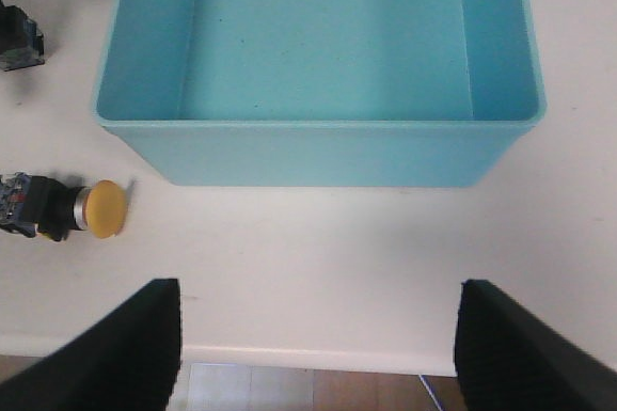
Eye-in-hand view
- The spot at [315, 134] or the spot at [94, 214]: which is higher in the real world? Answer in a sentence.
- It's the spot at [315, 134].
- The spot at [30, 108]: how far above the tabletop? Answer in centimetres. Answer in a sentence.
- Its height is 0.0cm.
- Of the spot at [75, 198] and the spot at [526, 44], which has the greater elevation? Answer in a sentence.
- The spot at [526, 44] is higher.
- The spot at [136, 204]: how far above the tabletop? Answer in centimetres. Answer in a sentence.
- It's 0.0cm up.
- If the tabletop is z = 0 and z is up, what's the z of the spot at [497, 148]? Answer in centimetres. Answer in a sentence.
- It's 7.8cm up.
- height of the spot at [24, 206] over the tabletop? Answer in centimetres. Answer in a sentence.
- It's 3.1cm up.
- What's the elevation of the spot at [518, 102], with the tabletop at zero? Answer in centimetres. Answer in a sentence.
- It's 8.8cm up.
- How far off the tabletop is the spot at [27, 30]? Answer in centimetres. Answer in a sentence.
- Its height is 3.2cm.
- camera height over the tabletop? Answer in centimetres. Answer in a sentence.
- The camera is at 35.5cm.
